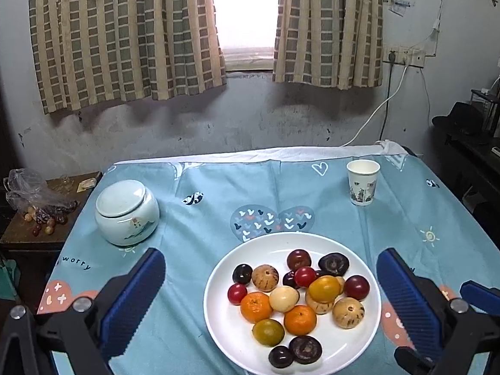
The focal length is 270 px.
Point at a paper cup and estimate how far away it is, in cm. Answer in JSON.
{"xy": [364, 172], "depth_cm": 51.4}
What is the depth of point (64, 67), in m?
0.781
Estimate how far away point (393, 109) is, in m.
1.190
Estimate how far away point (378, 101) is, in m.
1.170
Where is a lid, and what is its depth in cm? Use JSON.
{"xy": [118, 199], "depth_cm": 43.7}
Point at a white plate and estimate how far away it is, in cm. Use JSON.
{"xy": [230, 331], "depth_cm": 31.7}
